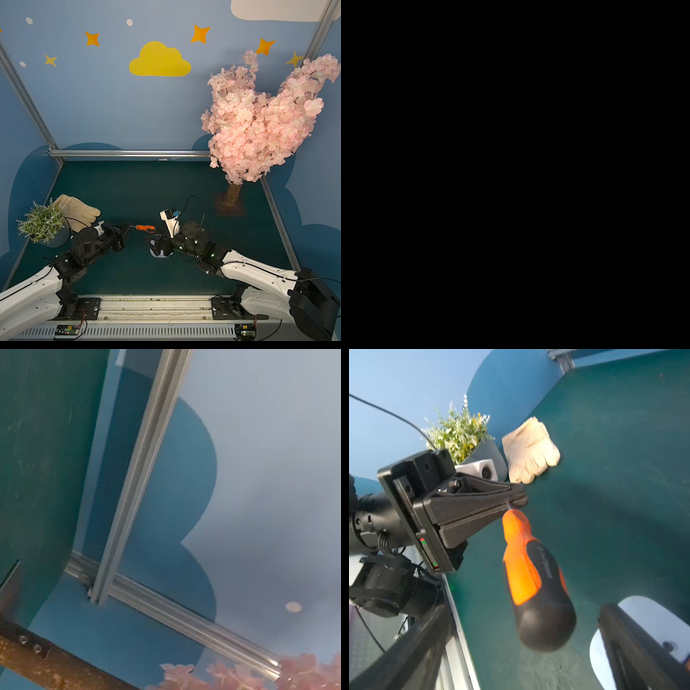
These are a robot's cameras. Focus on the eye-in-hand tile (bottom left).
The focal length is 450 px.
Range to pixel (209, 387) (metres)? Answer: Estimated at 0.566 metres.
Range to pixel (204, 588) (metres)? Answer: Estimated at 0.799 metres.
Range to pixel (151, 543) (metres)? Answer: Estimated at 0.762 metres.
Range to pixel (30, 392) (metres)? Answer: Estimated at 0.379 metres.
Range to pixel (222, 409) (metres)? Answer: Estimated at 0.579 metres.
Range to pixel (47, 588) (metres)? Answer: Estimated at 0.753 metres.
